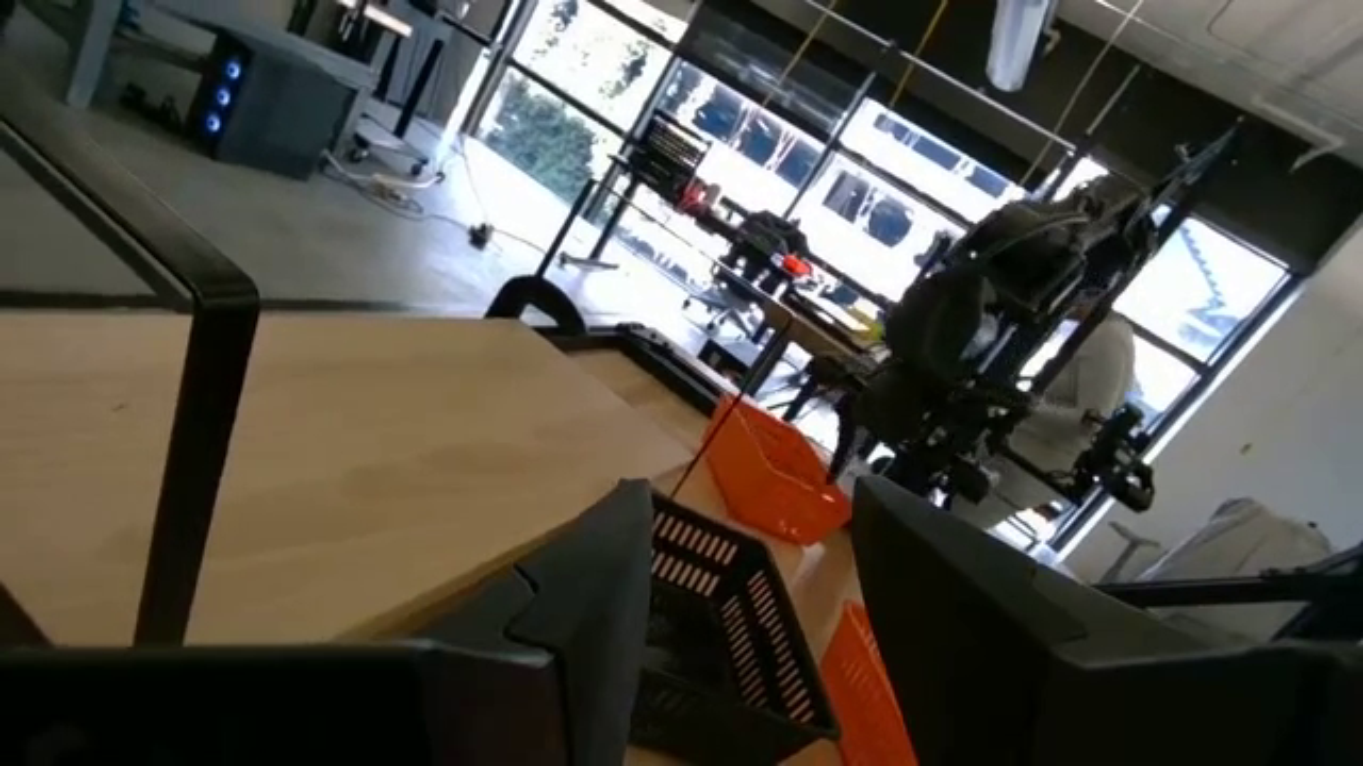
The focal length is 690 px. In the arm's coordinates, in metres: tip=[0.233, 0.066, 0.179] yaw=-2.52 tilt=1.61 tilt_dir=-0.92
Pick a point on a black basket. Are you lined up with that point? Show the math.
Black basket: pixel (725, 607)
Where the gripper would land if it went straight down: below the image
Gap right in the image: about 0.123 m
Gap up in the image: about 0.281 m
Image right, in the arm's axes = (cos(yaw), sin(yaw)) = (cos(-2.52), sin(-2.52)) = (-0.813, -0.582)
Image up, in the arm's axes = (-sin(yaw), cos(yaw)) = (0.582, -0.813)
Move = gap right * image right + gap up * image up = 0.123 * (-0.813, -0.582) + 0.281 * (0.582, -0.813) = (0.064, -0.300) m
Target = tip + move = (0.233, 0.066) + (0.064, -0.300) = (0.297, -0.234) m
Distance to move = sqrt(0.064^2 + (-0.300)^2) = 0.307 m
Lined up (within 0.02 m)? 0.307 >= 0.02, so no
